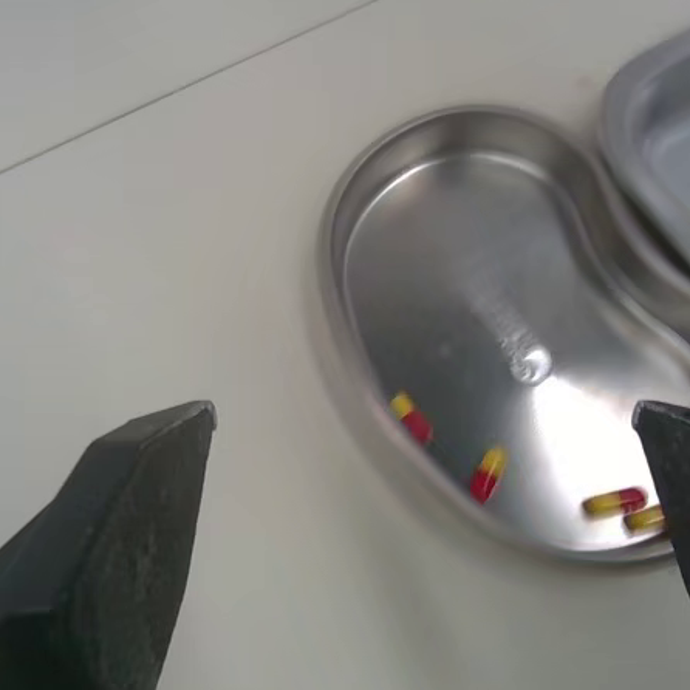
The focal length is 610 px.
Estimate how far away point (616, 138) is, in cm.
22.9
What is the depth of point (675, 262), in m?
0.213
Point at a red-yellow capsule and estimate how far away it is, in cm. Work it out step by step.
Location: (627, 500)
Opposite edges: (582, 505), (645, 498)
Span in the image = √((645 - 582)² + (505 - 498)²) = 63 px
Real span ≈ 2.0 cm
Depth = focal length × real span / span in the image = 610 × 2.0 / 63 = 19.4 cm
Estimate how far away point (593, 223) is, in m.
0.233
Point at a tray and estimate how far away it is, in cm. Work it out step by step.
Location: (497, 291)
Opposite edges: (396, 457), (644, 241)
Span in the image = √((644 - 396)² + (457 - 241)²) = 329 px
Real span ≈ 11.6 cm
Depth = focal length × real span / span in the image = 610 × 11.6 / 329 = 21.5 cm
